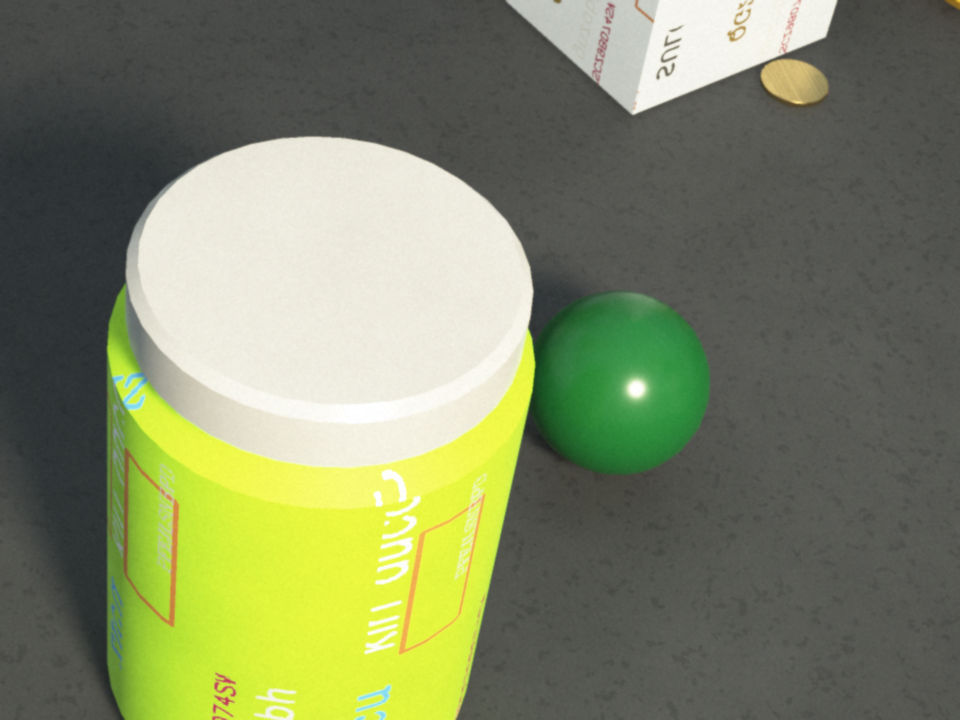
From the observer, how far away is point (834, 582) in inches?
18.55

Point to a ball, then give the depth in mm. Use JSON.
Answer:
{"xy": [618, 382], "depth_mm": 455}

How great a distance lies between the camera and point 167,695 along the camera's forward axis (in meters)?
0.391

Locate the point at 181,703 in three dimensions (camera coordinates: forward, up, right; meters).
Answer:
(0.389, -0.065, -0.057)

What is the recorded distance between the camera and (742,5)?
22.71 inches

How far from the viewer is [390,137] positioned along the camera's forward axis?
55.9cm

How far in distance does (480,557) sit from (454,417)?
0.155 ft

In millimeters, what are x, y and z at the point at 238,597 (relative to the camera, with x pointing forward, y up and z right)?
(358, -42, -42)

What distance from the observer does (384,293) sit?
346 mm

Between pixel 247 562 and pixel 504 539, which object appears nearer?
pixel 247 562

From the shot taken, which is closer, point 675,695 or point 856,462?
point 675,695

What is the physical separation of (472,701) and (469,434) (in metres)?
0.106

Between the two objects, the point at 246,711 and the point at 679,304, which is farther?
the point at 679,304

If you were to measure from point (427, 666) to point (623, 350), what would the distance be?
0.329 feet

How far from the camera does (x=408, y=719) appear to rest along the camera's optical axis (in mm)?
397

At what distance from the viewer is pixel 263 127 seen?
1.821 ft

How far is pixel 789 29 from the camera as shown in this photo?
1.971 feet

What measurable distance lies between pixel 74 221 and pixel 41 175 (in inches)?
0.76

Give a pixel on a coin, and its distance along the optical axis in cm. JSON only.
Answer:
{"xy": [794, 83], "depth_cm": 59.6}
